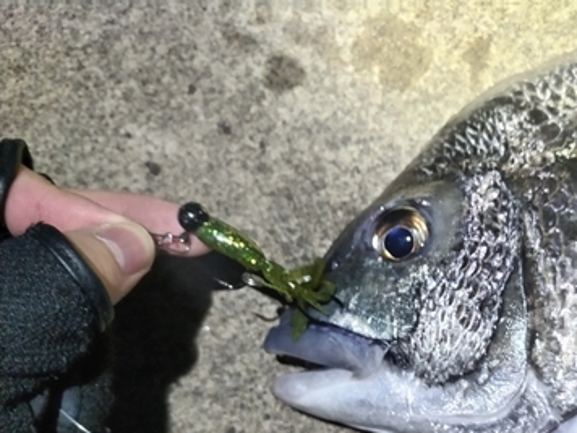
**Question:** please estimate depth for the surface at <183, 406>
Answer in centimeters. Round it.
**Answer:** 35 cm

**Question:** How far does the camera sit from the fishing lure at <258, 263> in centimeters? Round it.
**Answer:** 32 cm

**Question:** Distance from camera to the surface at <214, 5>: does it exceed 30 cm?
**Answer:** yes

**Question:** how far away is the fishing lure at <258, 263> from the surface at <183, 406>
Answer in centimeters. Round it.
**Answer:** 6 cm

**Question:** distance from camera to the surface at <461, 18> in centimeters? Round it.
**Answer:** 38 cm

